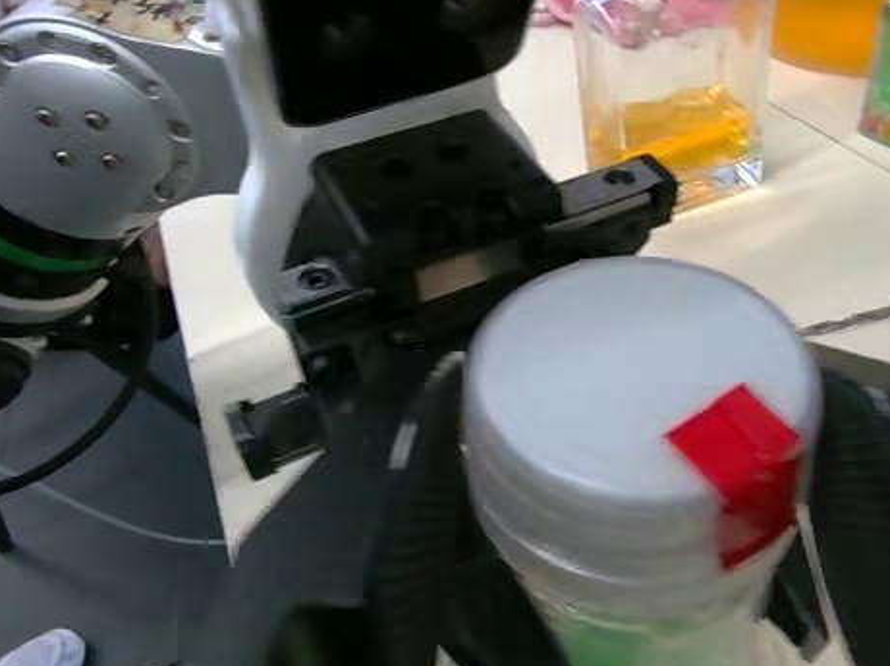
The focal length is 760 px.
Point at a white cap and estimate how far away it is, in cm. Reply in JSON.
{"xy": [611, 350], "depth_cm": 8.5}
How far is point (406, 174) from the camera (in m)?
0.131
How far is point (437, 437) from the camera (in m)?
0.076
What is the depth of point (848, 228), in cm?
39.2
